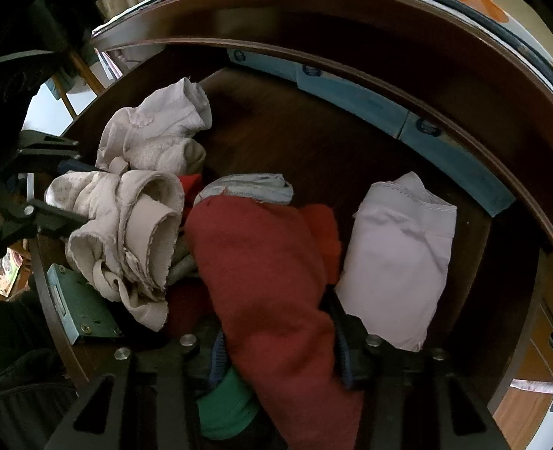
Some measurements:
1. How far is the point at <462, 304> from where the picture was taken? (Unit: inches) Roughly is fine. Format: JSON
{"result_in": 5}
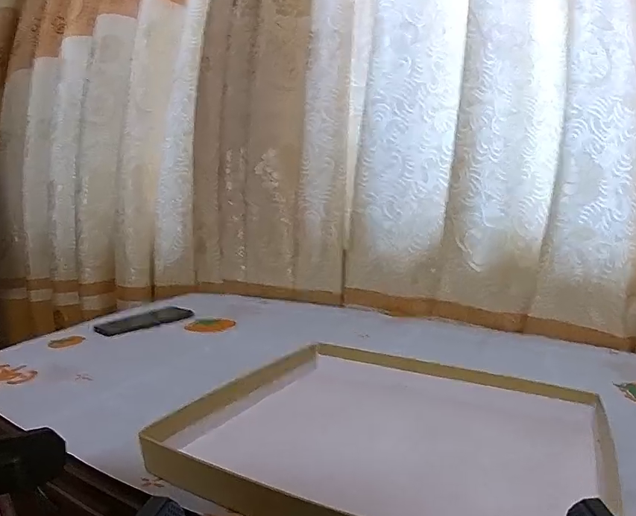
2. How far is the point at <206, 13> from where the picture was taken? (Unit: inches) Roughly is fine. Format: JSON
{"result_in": 33}
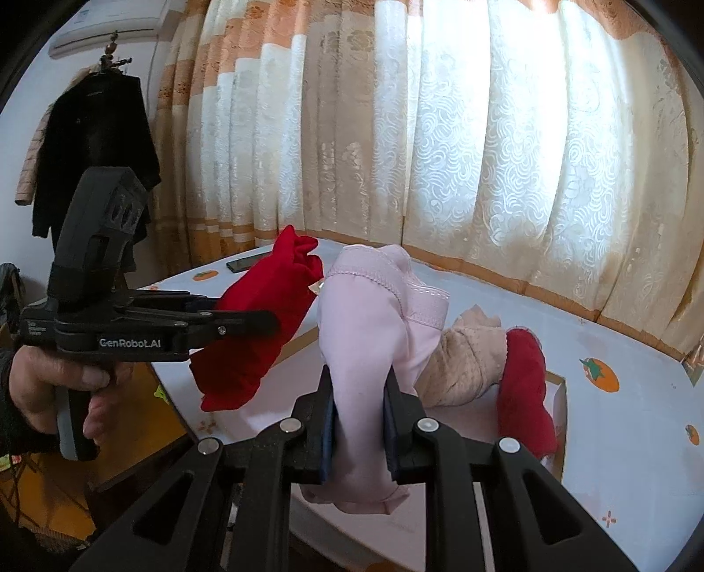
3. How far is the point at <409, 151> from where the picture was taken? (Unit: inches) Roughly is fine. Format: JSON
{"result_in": 22}
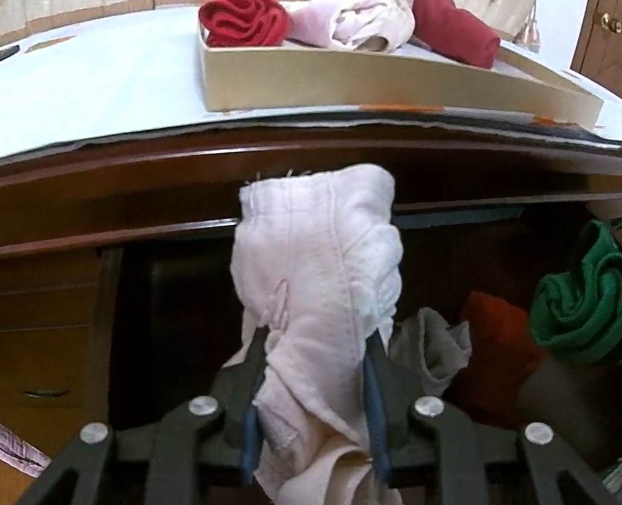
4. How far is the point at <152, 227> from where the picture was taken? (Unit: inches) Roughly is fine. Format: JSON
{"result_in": 6}
